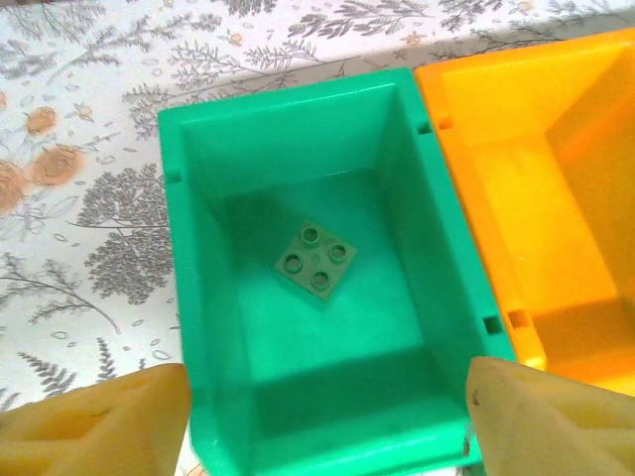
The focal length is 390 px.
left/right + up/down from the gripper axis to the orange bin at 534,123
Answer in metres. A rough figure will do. 0.13 metres to the right / 0.03 metres up.
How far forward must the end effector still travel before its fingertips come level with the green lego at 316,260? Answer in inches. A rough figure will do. 4 inches.
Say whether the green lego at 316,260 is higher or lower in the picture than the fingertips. Higher.
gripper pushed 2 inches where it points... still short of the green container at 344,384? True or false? True.
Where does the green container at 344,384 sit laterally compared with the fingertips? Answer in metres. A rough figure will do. 0.01 metres to the right.
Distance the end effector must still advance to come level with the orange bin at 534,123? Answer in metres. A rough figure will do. 0.18 metres.
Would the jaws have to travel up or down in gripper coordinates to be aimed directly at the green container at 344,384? Down.
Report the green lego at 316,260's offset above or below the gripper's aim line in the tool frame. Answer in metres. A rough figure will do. 0.02 metres down.
